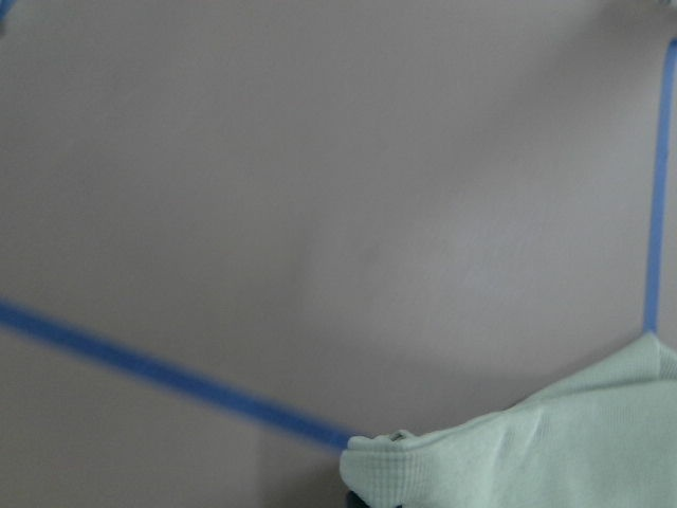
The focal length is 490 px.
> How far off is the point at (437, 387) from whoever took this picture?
0.242 m.
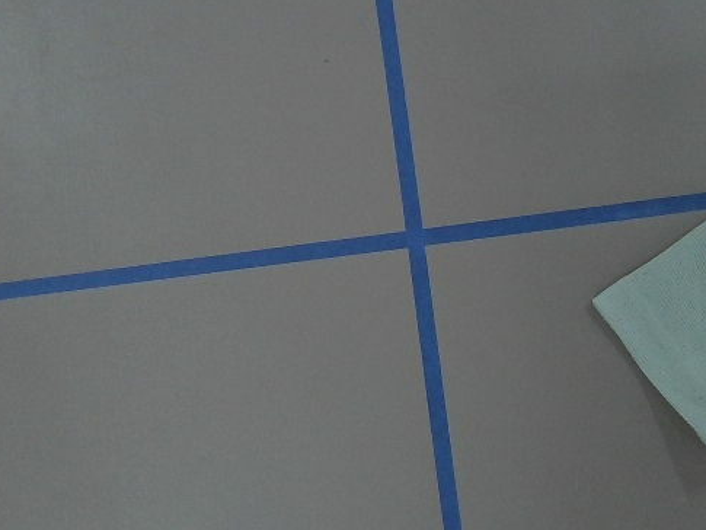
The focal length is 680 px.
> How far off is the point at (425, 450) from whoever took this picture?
0.384 m.
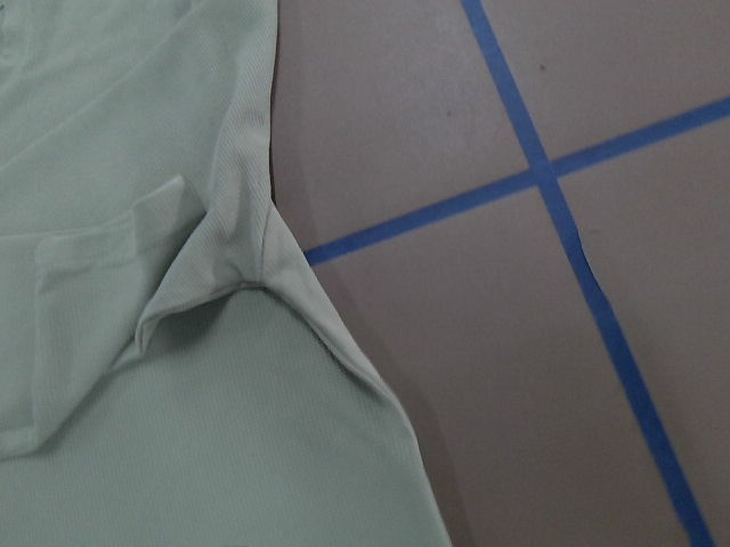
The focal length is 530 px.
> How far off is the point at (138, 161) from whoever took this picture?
0.324 m.
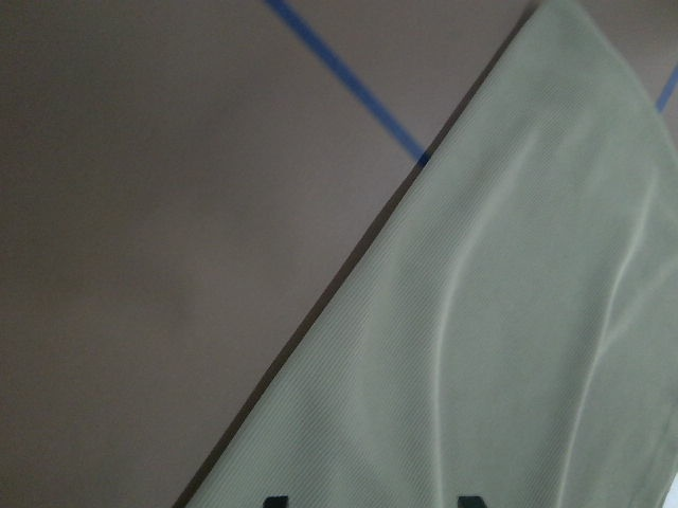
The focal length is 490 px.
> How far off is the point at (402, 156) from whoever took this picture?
0.322 m.
